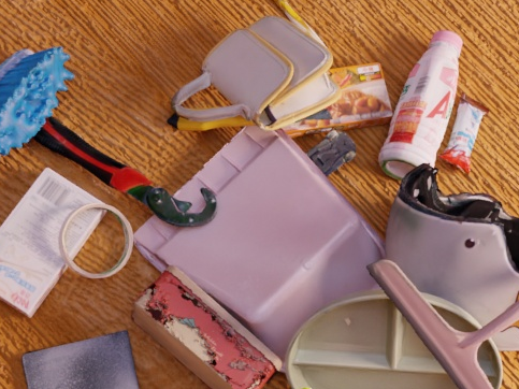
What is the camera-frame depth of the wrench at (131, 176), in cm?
114.3
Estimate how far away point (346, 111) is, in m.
1.208
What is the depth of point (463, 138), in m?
1.223
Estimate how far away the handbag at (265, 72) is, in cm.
115.4
